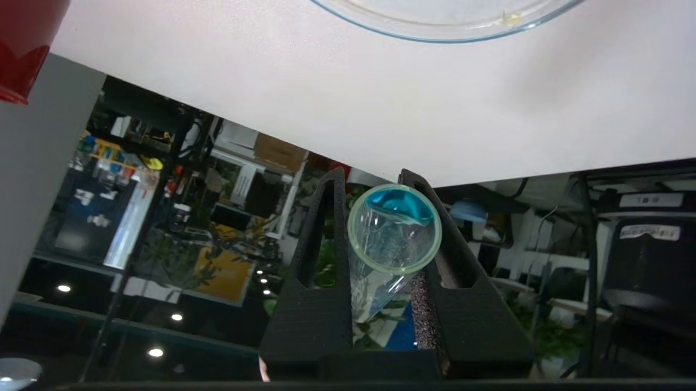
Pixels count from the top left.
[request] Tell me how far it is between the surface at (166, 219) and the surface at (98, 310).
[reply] In the real scene, the surface at (166, 219) and the surface at (98, 310) are separated by 1.89 metres, point to point.
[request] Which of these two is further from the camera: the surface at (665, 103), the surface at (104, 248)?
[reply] Of the surface at (665, 103) and the surface at (104, 248), the camera is farther from the surface at (104, 248).
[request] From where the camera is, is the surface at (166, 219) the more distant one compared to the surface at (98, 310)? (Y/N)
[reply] N
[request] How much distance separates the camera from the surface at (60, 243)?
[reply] In camera coordinates, the surface at (60, 243) has a depth of 3.40 metres.
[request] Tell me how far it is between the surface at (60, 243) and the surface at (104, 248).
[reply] The vector from the surface at (60, 243) to the surface at (104, 248) has a length of 0.39 metres.
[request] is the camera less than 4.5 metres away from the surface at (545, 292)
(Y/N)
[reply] Y
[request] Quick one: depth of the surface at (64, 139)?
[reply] Measured from the camera, the surface at (64, 139) is 0.72 metres away.
